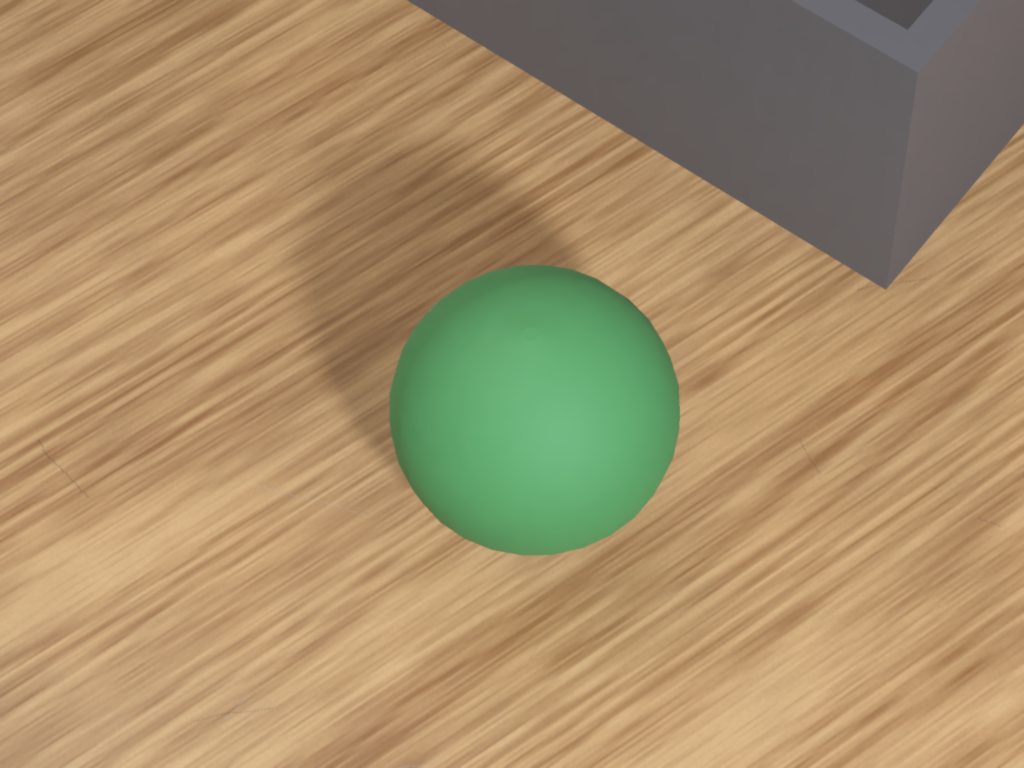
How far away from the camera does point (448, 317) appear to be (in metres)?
0.543

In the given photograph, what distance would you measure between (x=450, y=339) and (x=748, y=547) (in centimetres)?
8.0

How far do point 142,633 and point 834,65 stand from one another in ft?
0.577

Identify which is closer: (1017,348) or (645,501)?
(645,501)

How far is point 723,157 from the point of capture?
60.6cm

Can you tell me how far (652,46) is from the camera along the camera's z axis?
0.591 m

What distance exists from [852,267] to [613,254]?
0.051 metres

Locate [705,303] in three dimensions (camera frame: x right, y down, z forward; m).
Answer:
(0.041, -0.017, 0.602)

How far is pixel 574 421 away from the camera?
0.530 m

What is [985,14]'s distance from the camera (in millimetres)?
553

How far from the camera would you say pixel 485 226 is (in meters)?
0.614

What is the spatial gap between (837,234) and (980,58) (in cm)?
5.2

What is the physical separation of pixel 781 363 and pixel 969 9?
0.293 ft

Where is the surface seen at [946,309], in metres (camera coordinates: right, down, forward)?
(0.091, -0.016, 0.599)

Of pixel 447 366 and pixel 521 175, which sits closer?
pixel 447 366

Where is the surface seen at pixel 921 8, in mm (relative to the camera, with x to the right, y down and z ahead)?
(91, -84, 636)

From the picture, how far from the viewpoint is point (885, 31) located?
1.777 ft

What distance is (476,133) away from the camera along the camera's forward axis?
62.6 cm

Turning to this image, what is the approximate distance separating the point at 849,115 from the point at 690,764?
0.131 m

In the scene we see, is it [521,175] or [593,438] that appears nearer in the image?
[593,438]

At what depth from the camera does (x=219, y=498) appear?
582 millimetres
